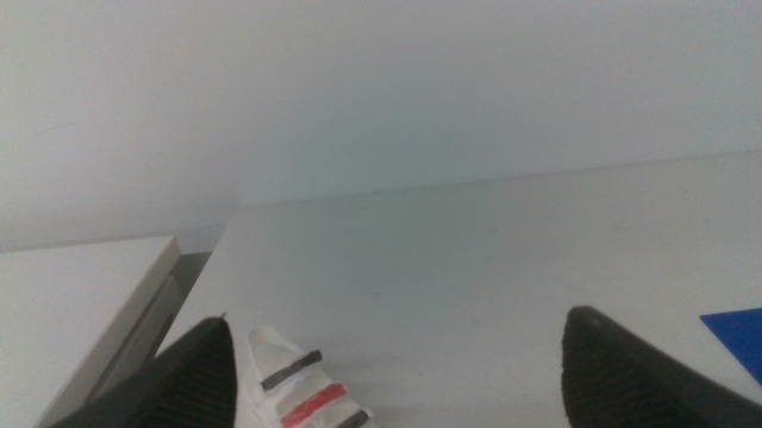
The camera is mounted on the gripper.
how much do i slide the jaws over and up or down so they're lined up on the shoe near (303, 392)
[inches] Positive means right and up.
=> -1.9, -5.1
